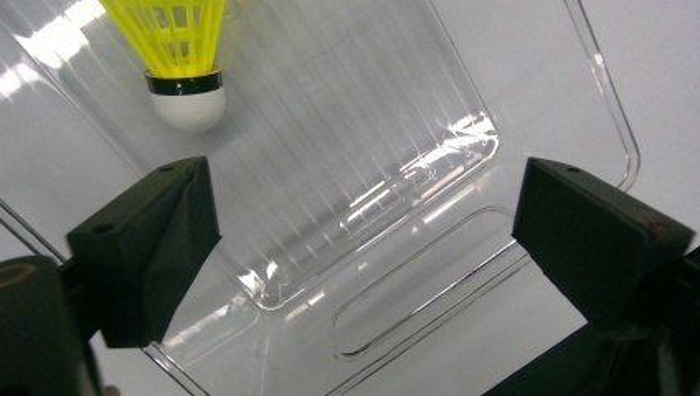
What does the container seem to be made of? It seems to be made of clear plastic.
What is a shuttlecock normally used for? It is hit back and forth with rackets in badminton.
From where this photo was taken, how far away is the point at 52,202 (cm)? 15.6 cm.
Figure out whether the point at 456,126 or the point at 208,179 is nearer the camera. The point at 208,179.
Find the real distance, not the image one, between the boxed shuttlecock at 182,56 and the point at 324,291. Use cm. 12.7 cm.
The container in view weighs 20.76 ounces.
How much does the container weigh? The container weighs 20.76 ounces.
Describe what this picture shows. A yellow shuttlecock with a white tip lies in a clear container on a pale surface, with dark gripper fingers on either side.
Does the boxed shuttlecock at 182,56 or the point at 408,299 sit farther from the camera? The point at 408,299.
